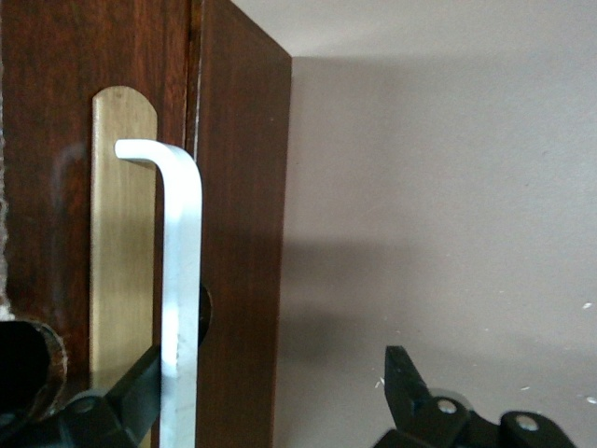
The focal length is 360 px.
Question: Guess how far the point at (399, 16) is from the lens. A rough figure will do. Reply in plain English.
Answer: Judging by eye, the point at (399, 16) is 241 millimetres from the camera.

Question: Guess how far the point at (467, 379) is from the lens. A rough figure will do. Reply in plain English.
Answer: Judging by eye, the point at (467, 379) is 232 millimetres from the camera.

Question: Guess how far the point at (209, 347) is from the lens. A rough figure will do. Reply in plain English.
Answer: Judging by eye, the point at (209, 347) is 200 millimetres from the camera.

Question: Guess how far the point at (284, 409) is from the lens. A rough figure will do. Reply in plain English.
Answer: Judging by eye, the point at (284, 409) is 288 millimetres from the camera.

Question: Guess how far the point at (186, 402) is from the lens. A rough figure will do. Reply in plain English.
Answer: Judging by eye, the point at (186, 402) is 137 millimetres from the camera.

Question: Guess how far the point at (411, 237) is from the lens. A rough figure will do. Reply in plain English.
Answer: Judging by eye, the point at (411, 237) is 243 millimetres from the camera.

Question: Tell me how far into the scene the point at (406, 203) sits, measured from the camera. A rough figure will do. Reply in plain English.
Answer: The distance from the camera to the point at (406, 203) comes out to 244 millimetres.

